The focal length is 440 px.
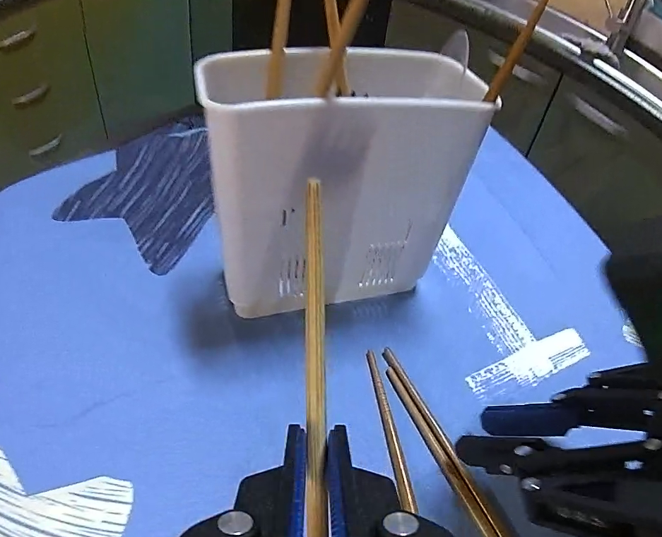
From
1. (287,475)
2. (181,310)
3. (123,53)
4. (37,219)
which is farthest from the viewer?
(123,53)

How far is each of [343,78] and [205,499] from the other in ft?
0.790

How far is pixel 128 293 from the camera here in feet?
0.944

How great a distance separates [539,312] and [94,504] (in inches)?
13.45

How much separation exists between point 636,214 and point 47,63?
1646 mm

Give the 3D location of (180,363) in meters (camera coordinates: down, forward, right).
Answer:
(0.058, 0.258, -0.095)

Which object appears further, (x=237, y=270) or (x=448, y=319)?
(x=448, y=319)

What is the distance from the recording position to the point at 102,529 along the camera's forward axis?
182 millimetres

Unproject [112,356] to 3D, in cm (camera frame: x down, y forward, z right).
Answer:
(5.4, 25.4, -14.3)

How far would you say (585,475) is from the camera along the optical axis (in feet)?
0.441

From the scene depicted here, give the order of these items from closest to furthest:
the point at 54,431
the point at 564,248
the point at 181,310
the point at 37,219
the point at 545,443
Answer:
1. the point at 545,443
2. the point at 54,431
3. the point at 181,310
4. the point at 37,219
5. the point at 564,248

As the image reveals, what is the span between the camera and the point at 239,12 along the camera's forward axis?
46.87 inches

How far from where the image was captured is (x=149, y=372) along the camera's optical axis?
251 mm

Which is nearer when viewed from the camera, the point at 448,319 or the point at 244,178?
the point at 244,178

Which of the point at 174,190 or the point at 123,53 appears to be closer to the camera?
the point at 174,190

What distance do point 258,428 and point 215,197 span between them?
5.18 inches

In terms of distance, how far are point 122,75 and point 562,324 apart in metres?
1.600

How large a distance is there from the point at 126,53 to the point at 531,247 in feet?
4.952

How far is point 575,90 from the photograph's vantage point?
25.50 inches

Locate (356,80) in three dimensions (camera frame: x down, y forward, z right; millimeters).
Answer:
(-107, 229, 15)

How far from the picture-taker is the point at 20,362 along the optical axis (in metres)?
0.241

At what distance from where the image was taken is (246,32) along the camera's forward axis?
1229 mm

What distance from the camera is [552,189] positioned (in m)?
0.442
